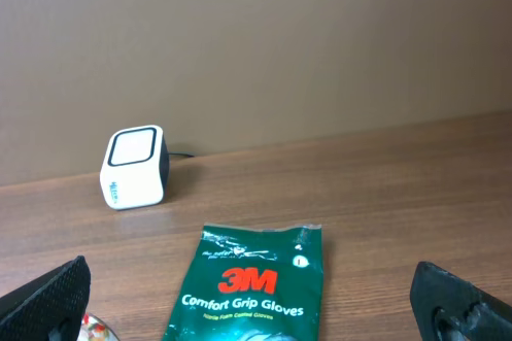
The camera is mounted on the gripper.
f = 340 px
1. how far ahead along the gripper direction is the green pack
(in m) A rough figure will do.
0.15
